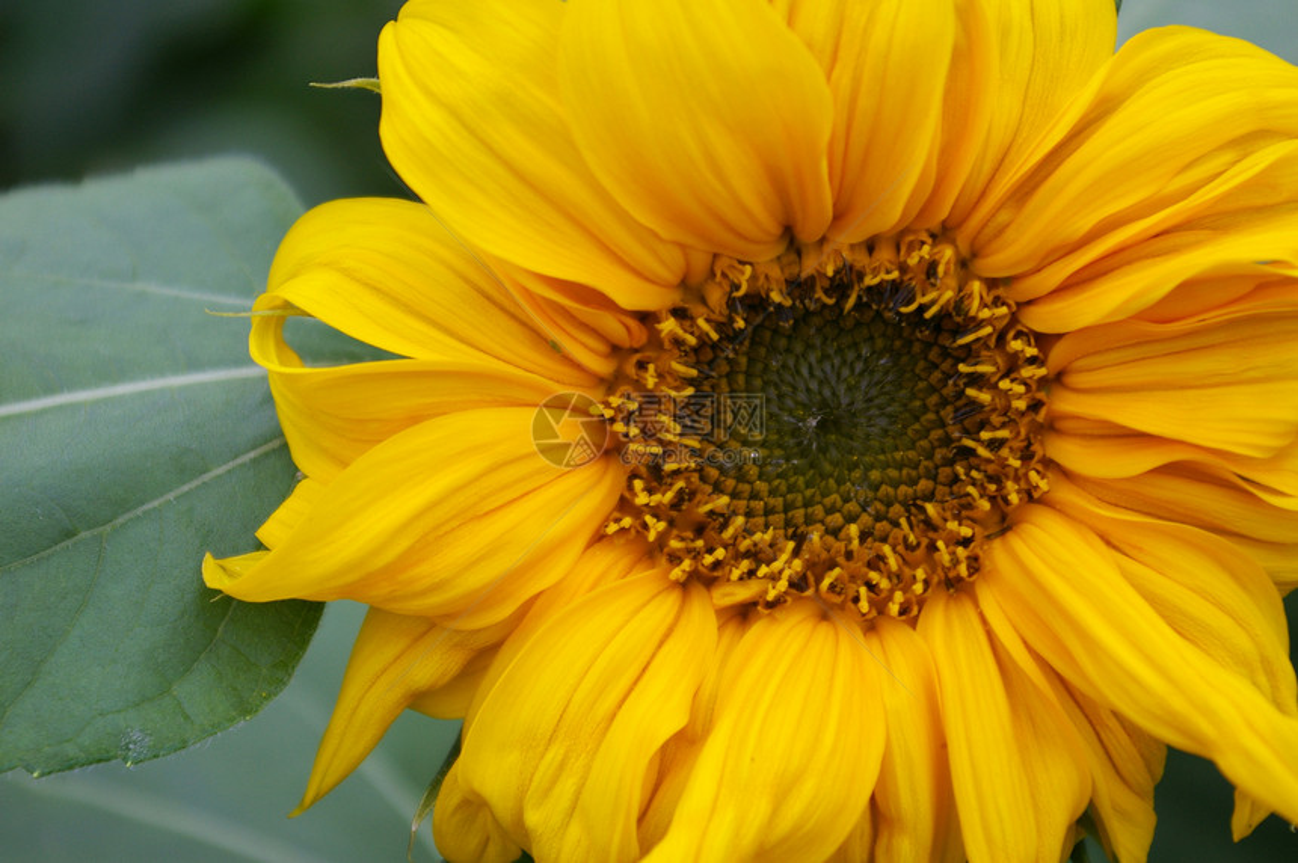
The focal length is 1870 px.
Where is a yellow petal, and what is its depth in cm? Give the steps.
Pixel: (439, 522)
Edges: (210, 583), (621, 477)
Size in the image = sqrt((621 - 210)^2 + (583 - 477)^2) = 424 px
Real size ≈ 5.1 cm
Distance from the camera = focal length * real size / size in the image = 1870 * 5.1 / 424 = 22.5 cm
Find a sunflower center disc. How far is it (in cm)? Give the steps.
Pixel: (832, 427)
Edges: (630, 472), (1040, 379)
Size in the image = sqrt((1040 - 630)^2 + (472 - 379)^2) = 420 px
Real size ≈ 5.8 cm
Distance from the camera = focal length * real size / size in the image = 1870 * 5.8 / 420 = 25.8 cm
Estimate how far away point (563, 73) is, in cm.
21.3
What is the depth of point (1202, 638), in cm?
22.1
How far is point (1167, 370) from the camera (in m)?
0.23
